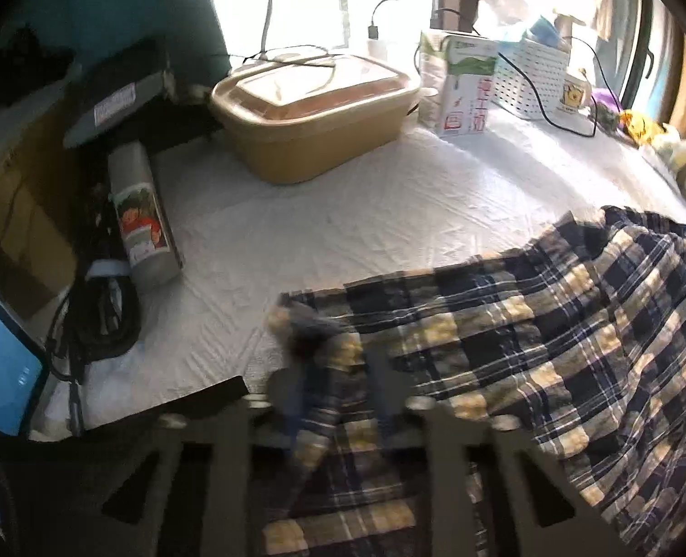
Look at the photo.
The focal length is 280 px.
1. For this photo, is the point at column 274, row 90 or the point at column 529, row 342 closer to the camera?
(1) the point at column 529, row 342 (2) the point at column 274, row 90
1
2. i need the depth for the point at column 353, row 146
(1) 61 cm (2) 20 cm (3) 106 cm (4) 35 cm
2
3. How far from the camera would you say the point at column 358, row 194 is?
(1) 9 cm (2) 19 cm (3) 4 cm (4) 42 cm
2
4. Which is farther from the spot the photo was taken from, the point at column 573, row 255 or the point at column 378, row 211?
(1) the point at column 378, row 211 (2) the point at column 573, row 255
1
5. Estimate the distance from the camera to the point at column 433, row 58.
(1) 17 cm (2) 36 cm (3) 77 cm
1
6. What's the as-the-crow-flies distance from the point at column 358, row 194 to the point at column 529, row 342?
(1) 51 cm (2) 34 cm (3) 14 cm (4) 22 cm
3
